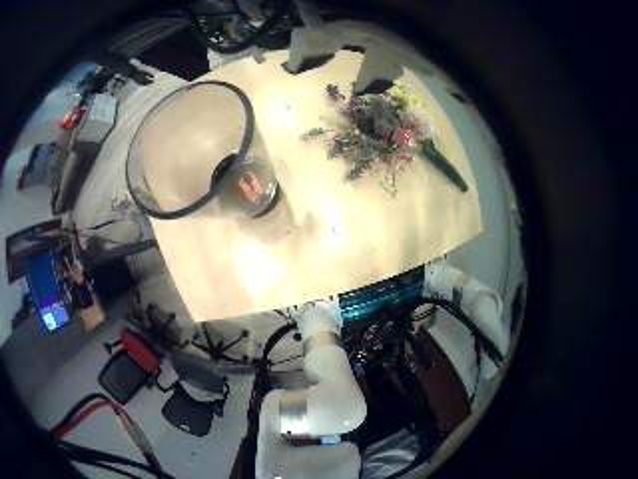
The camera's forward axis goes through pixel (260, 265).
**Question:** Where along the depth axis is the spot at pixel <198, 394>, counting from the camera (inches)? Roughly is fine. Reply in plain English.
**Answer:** The spot at pixel <198, 394> appears at a camera distance of 40 inches.

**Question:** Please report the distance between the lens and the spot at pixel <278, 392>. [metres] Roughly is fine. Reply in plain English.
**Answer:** Relative to the camera, the spot at pixel <278, 392> sits at a depth of 0.20 metres.

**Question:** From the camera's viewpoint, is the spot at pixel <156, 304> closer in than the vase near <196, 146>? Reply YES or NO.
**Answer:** NO

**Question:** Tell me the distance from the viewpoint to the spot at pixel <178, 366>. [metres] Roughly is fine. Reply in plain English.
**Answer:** The distance from the camera to the spot at pixel <178, 366> is 0.96 metres.

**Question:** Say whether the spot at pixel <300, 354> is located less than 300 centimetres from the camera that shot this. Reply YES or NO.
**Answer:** YES

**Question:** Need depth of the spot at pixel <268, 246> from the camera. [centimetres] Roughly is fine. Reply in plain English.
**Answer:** The spot at pixel <268, 246> has a depth from the camera of 34 centimetres.

